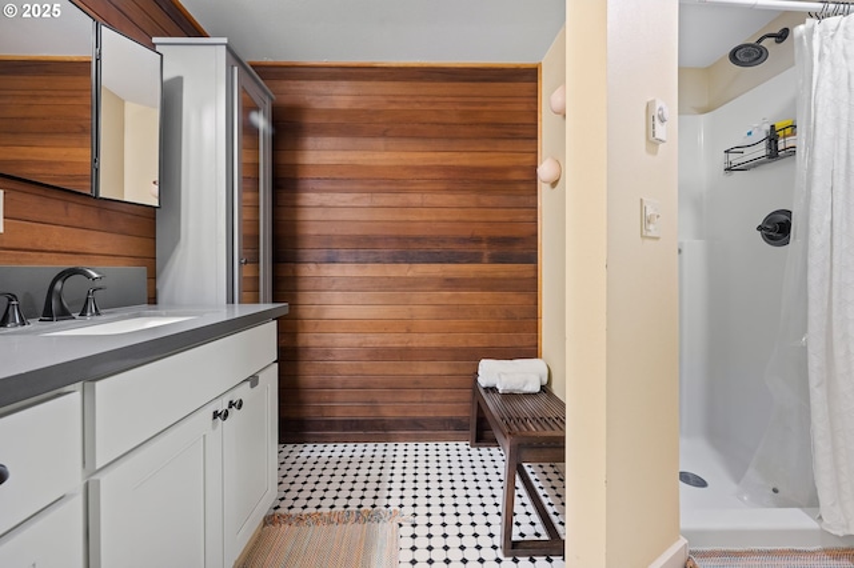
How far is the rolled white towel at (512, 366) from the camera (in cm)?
212.3
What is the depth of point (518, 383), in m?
1.992
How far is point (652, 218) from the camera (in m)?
1.150
